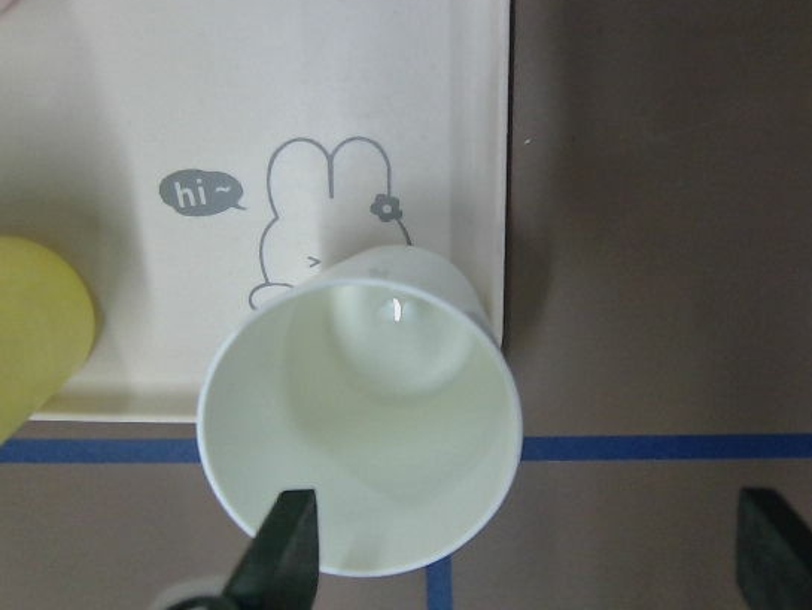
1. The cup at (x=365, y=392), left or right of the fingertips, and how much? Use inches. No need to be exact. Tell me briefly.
The left/right gap between the gripper fingers and the cup at (x=365, y=392) measures 2 inches left.
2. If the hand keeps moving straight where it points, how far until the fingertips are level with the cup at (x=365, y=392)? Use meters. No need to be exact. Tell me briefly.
The gripper's remaining advance to be level with the cup at (x=365, y=392) is 0.09 meters.
